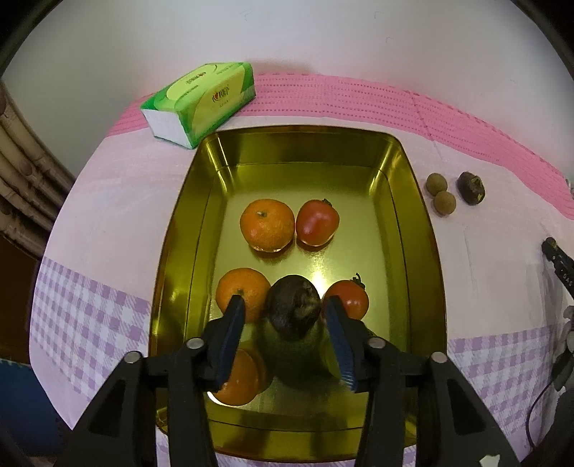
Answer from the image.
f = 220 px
depth reading for the point at x=144, y=178	22 cm
spatial distance the point at x=324, y=327 to the point at x=144, y=178	25 cm
farther-by the point at x=327, y=145 vs the point at x=273, y=388	5 cm
measured depth of the point at x=381, y=128	23 cm
the point at x=191, y=77 compared to the point at x=396, y=386, nearer	the point at x=396, y=386
